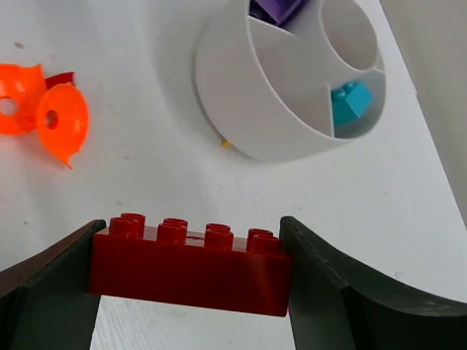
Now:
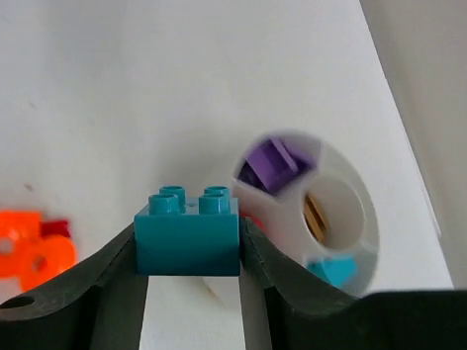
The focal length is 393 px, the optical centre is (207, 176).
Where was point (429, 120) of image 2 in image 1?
out of view
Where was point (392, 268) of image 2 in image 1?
[381, 121]
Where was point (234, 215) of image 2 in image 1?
moved
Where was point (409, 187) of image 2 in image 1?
[388, 46]
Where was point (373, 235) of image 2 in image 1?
[378, 66]
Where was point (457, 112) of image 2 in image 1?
out of view
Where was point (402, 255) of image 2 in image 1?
[388, 109]
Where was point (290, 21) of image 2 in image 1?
out of view
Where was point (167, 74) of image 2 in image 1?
out of view
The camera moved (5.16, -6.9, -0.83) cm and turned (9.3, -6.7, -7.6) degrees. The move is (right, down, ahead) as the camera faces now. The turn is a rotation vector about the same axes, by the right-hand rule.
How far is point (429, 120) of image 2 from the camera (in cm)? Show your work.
Match in image 1: out of view, so can't triangulate
Estimated depth ≈ 55.6 cm
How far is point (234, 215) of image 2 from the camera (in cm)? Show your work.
Match in image 1: it moved, so can't triangulate
Estimated depth ≈ 11.8 cm
